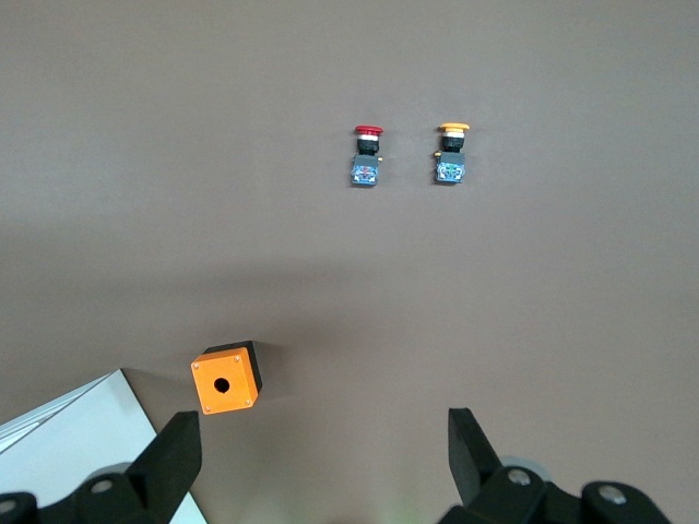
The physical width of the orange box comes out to 88 millimetres.
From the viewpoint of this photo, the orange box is 578 millimetres away.
